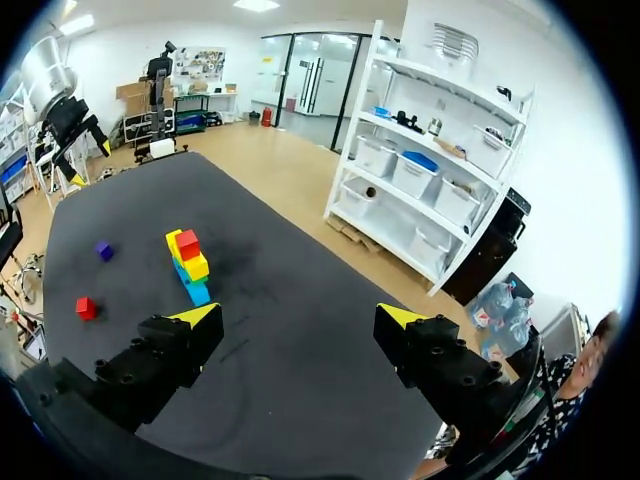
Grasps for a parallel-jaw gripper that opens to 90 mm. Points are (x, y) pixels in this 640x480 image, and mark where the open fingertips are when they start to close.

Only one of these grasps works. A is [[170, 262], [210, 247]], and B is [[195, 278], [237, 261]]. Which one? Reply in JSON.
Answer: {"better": "A", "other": "misses"}

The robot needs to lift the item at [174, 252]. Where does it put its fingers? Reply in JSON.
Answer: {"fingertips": [[166, 243], [206, 253]]}

